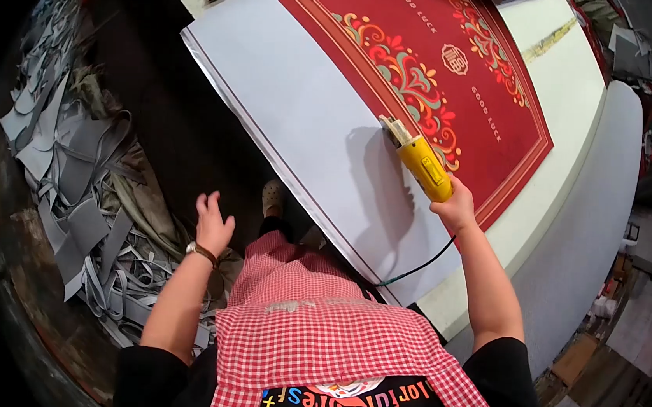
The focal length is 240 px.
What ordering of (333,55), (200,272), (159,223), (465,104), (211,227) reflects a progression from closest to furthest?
(200,272) → (211,227) → (333,55) → (465,104) → (159,223)

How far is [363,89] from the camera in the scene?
0.463m

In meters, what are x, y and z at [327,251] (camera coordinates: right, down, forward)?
(0.003, 0.165, 0.828)

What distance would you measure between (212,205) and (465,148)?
590 millimetres

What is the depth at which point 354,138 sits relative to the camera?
485mm

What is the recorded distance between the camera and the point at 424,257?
54.9 cm

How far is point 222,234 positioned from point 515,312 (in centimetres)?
51.4

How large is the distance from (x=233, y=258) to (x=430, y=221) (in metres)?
0.982

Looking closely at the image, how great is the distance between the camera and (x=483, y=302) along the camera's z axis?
292 millimetres

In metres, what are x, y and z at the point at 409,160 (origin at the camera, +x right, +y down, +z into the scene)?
(0.154, -0.080, 0.423)

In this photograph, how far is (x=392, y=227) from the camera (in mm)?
522

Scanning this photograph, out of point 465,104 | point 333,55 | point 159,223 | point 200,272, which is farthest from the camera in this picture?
point 159,223

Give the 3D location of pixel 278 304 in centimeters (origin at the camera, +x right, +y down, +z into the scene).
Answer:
(-5.6, 11.5, 25.4)

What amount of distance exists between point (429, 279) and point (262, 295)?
1.394ft

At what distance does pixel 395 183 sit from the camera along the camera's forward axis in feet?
1.648

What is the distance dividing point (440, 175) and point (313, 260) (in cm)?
40.6

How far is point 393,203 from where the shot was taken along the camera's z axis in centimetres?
51.2

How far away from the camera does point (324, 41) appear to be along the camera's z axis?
43.9 cm

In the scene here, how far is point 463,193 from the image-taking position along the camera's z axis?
382 mm

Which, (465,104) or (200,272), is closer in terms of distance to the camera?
(200,272)

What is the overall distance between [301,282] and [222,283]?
94.9cm

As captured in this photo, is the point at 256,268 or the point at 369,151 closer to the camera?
the point at 369,151

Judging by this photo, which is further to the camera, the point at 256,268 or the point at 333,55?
the point at 256,268
